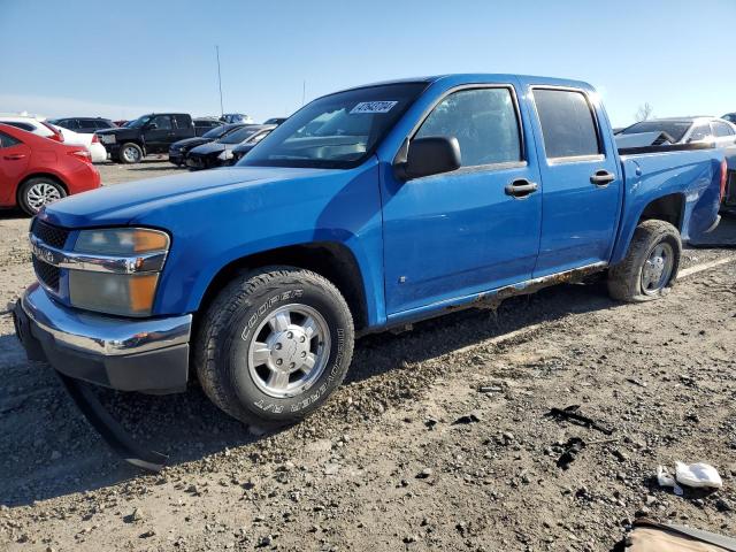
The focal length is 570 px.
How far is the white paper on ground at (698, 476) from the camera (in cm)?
248.8
